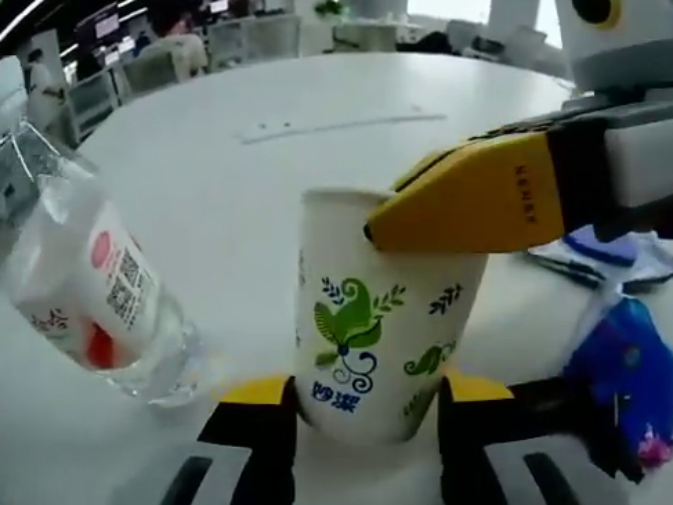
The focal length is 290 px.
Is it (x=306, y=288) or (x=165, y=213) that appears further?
(x=165, y=213)

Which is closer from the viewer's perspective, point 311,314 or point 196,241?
point 311,314

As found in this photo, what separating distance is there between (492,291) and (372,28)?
11.153 feet

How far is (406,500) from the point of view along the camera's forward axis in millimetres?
101

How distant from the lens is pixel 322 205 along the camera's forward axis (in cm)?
8.1

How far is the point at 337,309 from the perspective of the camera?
0.274 ft

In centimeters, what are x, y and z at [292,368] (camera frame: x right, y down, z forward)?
(-2.5, 6.5, 15.4)

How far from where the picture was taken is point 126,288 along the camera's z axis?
0.281 ft

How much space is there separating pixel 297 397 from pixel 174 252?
6.96 inches

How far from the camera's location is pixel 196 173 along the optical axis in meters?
0.300

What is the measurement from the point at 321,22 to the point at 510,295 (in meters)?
3.580

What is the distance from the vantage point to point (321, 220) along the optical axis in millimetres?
82

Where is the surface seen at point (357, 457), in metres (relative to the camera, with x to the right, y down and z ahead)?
(0.008, 0.100, 0.119)

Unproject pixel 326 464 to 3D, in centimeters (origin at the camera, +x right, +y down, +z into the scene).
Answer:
(-0.7, 10.3, 11.7)

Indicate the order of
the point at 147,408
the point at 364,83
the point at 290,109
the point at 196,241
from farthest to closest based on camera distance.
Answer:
the point at 364,83, the point at 290,109, the point at 196,241, the point at 147,408

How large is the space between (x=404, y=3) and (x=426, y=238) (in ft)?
14.925

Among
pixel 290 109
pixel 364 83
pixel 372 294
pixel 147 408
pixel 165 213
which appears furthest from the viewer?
pixel 364 83

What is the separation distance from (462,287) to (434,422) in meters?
0.091

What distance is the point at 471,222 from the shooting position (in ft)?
0.193

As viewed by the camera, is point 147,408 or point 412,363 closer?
point 412,363

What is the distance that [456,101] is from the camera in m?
0.446

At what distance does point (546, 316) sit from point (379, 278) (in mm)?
162

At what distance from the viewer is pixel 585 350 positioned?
12.1cm
